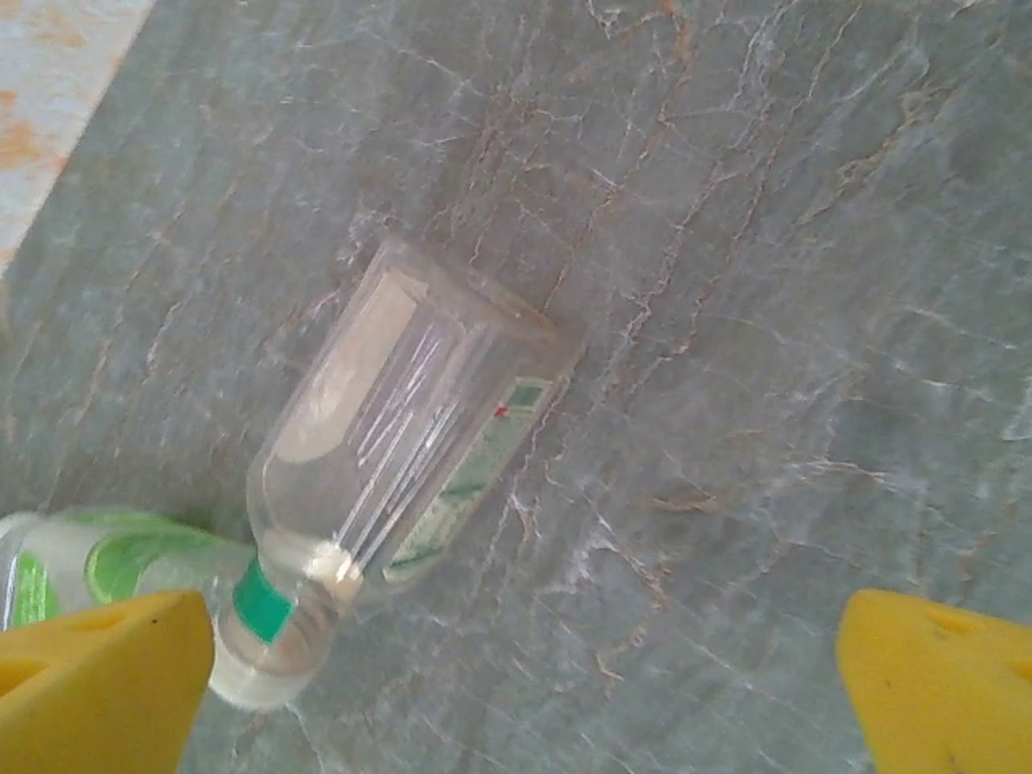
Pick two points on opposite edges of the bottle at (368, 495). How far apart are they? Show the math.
Physical span ≈ 6.6 cm
Edges: (268, 437), (449, 543)
Apparent span = √((449 - 268)² + (543 - 437)²) = 210 px
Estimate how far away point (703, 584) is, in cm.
18.5
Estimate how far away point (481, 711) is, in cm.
21.6
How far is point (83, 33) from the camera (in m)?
0.333
